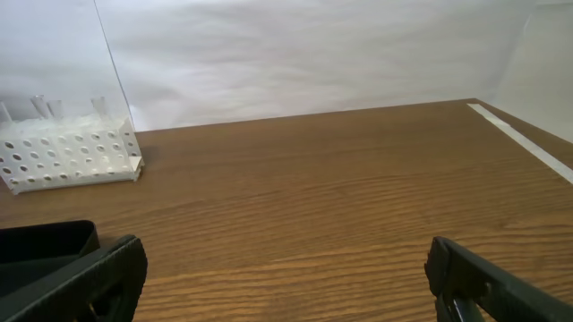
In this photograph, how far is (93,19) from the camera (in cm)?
49.3

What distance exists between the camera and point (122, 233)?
354mm

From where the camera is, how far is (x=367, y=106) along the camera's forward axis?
657mm

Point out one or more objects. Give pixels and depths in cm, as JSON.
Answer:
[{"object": "rack", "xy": [68, 153], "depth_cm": 41.6}]

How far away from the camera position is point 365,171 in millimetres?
448

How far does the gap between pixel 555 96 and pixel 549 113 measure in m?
0.033

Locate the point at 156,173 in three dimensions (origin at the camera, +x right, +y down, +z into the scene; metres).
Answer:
(-0.206, 0.015, 0.467)

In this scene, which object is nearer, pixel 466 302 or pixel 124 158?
pixel 466 302

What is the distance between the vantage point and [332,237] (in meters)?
0.335

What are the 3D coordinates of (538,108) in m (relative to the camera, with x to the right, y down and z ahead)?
(0.510, -0.111, 0.586)

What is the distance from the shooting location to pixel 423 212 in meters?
0.365

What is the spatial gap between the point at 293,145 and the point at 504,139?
1.241ft

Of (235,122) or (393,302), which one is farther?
(235,122)

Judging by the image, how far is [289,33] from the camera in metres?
0.553

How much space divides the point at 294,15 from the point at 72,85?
16.96 inches

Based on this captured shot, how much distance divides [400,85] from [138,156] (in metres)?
0.542

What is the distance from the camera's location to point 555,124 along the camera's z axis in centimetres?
55.1

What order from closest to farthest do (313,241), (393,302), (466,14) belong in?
(393,302)
(313,241)
(466,14)
